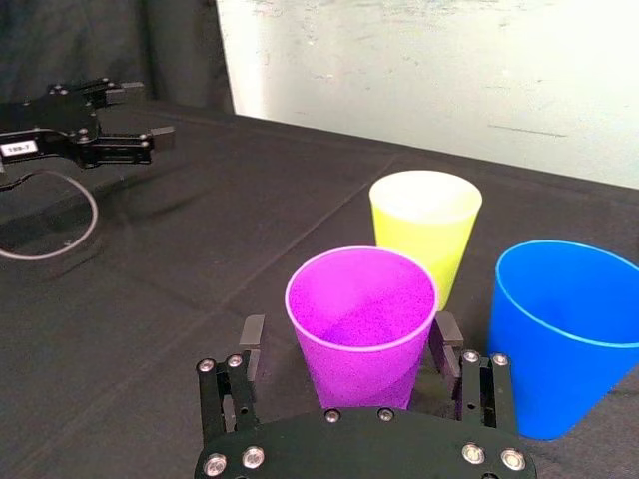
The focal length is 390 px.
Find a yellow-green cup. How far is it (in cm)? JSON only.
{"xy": [424, 210], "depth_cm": 25.5}
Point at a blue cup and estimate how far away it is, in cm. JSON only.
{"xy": [564, 319], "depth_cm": 19.9}
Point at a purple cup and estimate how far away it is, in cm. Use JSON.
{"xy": [360, 301], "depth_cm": 20.6}
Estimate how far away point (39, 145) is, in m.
0.30
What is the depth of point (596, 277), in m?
0.18
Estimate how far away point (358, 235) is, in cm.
34.7
